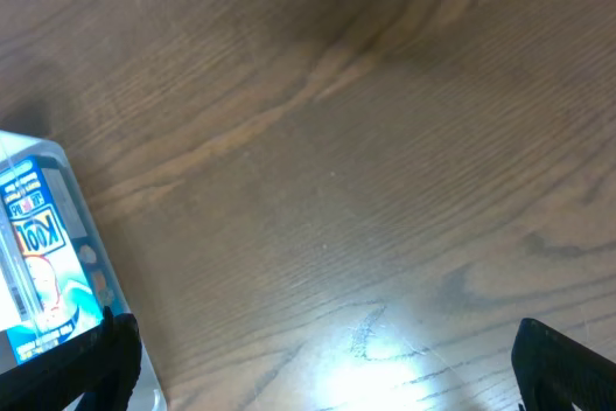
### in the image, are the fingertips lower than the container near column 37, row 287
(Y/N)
Y

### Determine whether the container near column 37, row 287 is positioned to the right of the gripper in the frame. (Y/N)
N

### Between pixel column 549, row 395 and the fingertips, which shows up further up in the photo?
the fingertips

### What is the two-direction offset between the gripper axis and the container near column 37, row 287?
left 10.3 in, down 5.3 in

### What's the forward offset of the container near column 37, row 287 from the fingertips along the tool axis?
approx. 8.1 in

